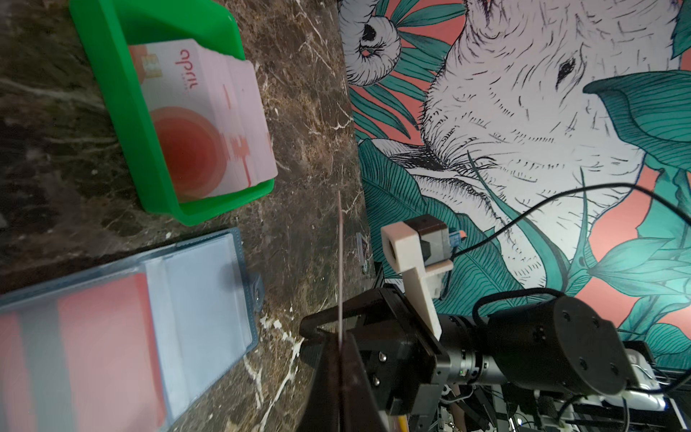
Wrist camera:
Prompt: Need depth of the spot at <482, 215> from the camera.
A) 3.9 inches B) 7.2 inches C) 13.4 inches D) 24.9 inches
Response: D)

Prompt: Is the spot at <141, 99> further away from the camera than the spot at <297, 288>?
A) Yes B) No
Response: B)

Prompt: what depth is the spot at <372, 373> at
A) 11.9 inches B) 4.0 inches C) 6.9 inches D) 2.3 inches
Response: C)

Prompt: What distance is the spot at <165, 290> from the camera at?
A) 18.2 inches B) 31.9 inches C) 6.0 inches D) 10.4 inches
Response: C)

